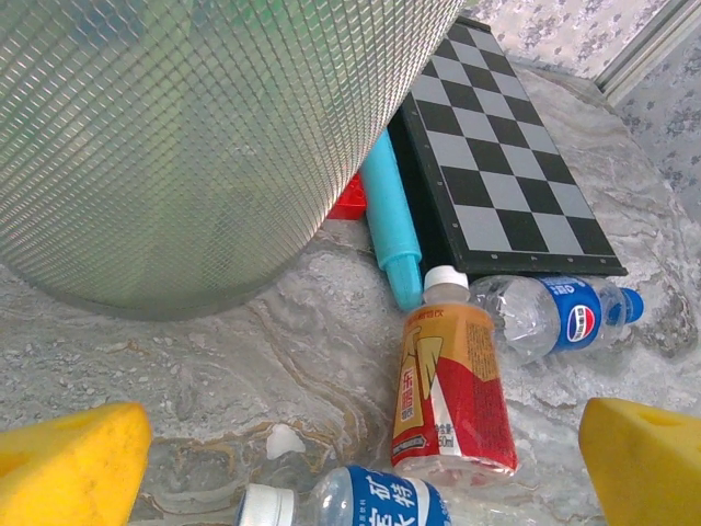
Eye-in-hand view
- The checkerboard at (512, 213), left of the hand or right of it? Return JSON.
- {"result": "right"}
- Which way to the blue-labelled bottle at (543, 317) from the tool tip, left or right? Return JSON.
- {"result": "right"}
